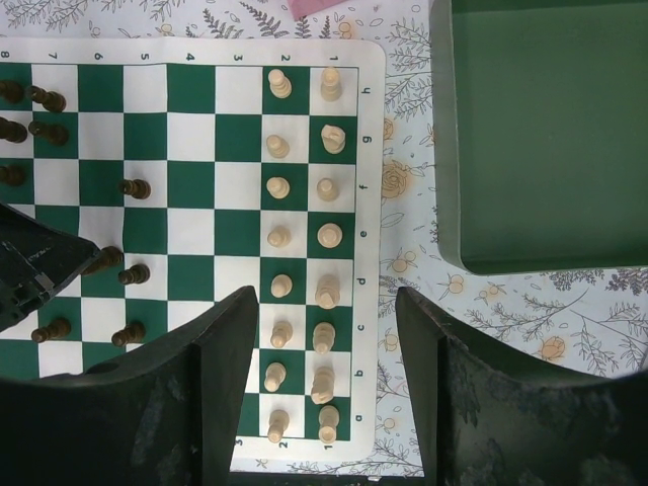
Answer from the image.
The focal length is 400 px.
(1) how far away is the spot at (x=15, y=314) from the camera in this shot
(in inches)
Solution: ~8.2 inches.
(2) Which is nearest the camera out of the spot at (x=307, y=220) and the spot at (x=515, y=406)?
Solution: The spot at (x=515, y=406).
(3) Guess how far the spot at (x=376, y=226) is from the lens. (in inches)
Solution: ~12.2 inches.
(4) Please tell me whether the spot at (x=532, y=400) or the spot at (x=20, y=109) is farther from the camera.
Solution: The spot at (x=20, y=109).
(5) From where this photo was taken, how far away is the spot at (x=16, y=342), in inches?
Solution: ~12.8 inches.
